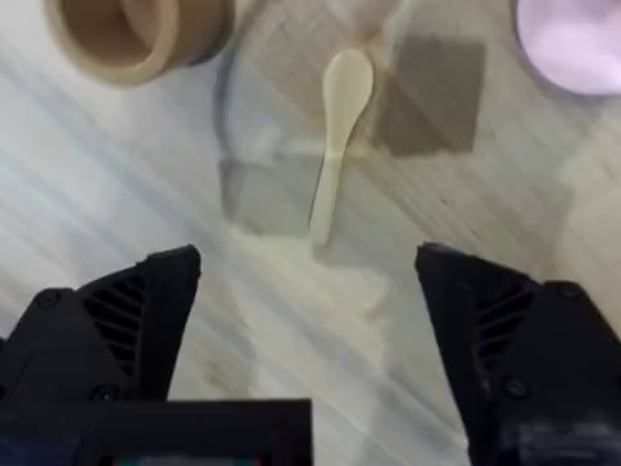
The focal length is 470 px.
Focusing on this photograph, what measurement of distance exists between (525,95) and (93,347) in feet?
0.707

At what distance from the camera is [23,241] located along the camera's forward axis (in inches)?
12.96

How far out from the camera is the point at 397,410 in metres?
0.348

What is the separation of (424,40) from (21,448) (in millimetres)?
219

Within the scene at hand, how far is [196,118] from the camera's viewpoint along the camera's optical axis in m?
0.263

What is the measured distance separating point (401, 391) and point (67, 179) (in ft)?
0.872

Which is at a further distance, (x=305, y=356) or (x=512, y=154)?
(x=305, y=356)

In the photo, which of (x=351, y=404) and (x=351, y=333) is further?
(x=351, y=404)

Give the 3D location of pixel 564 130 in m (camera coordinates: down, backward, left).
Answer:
(-0.051, -0.234, -0.125)

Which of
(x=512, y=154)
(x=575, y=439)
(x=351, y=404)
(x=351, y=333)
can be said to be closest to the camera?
(x=575, y=439)

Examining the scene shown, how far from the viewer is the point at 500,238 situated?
0.268 m

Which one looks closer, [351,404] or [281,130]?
[281,130]

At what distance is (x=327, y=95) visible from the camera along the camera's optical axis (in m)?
0.244

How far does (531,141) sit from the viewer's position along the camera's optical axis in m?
0.239

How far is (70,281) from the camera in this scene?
1.118ft

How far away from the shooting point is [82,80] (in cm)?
26.3

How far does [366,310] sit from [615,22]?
0.652 ft

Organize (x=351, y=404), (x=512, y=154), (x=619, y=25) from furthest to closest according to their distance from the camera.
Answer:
(x=351, y=404)
(x=512, y=154)
(x=619, y=25)

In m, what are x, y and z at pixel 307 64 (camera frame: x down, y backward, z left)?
(-0.086, -0.239, 0.002)

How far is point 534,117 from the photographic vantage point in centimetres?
23.4

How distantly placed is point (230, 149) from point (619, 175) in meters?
0.204

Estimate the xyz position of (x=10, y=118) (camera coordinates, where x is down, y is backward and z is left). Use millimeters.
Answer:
(-69, -283, 181)
